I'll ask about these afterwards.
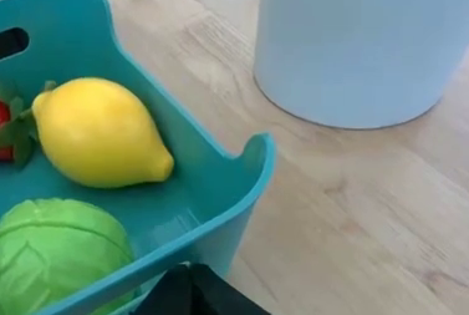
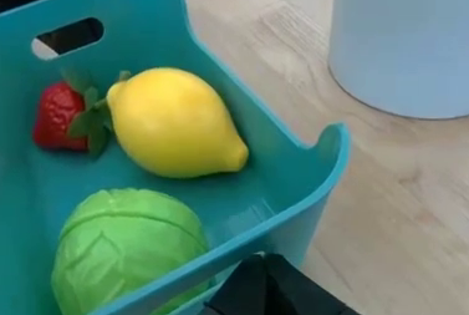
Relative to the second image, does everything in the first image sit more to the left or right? left
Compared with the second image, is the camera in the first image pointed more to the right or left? right
